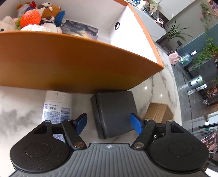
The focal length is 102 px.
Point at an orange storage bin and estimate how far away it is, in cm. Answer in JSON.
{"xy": [68, 65], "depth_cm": 8.6}
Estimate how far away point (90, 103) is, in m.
0.161
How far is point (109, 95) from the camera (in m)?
0.148
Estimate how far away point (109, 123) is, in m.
0.135
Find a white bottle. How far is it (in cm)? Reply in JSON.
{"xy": [57, 107], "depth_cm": 10.9}
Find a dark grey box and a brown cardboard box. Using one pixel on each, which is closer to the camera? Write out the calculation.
Dark grey box: pixel (114, 113), depth ≈ 14.3 cm
Brown cardboard box: pixel (158, 111), depth ≈ 16.6 cm
Depths: 14.3 < 16.6
Closer: dark grey box
